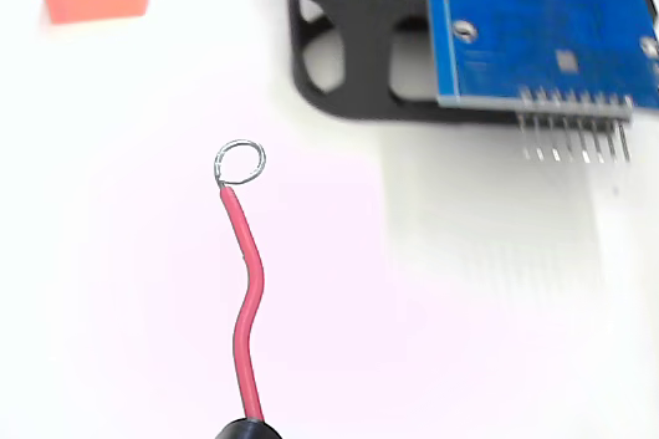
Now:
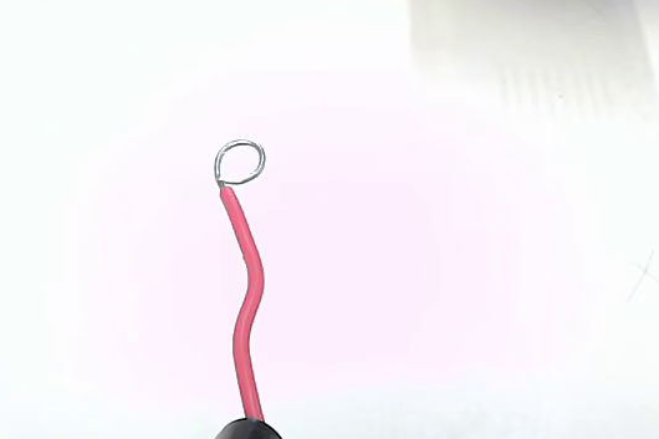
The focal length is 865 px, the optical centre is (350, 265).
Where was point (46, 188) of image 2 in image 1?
[86, 355]
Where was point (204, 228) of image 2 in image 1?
[225, 397]
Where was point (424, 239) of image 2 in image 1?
[408, 408]
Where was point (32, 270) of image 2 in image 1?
[79, 428]
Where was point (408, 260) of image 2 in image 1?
[394, 426]
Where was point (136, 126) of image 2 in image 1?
[162, 303]
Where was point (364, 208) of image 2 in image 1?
[358, 381]
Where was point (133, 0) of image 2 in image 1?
[153, 178]
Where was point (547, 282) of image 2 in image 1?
out of view
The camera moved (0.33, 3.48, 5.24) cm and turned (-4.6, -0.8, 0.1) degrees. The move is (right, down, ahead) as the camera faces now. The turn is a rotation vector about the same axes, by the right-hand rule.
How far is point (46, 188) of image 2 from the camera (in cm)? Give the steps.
In image 1: (86, 355)
Lens distortion: too large to triangulate
Depth ≈ 26.4 cm
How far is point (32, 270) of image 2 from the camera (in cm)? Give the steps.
In image 1: (79, 428)
Lens distortion: too large to triangulate
Depth ≈ 25.2 cm
